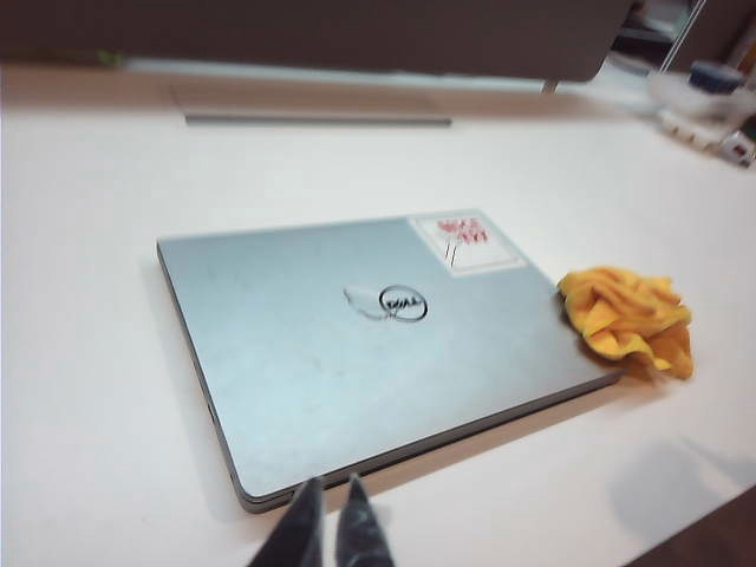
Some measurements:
Could you estimate how far the white sticker is from the camera? Round it.
=> It's 51 cm away.
gripper aperture needed for the dark oval logo? Round it.
=> It's about 4 cm across.
Quick check: how far is the white sticker @ column 463, row 241 from the dark oval logo @ column 403, row 301? Round it.
=> About 12 cm apart.
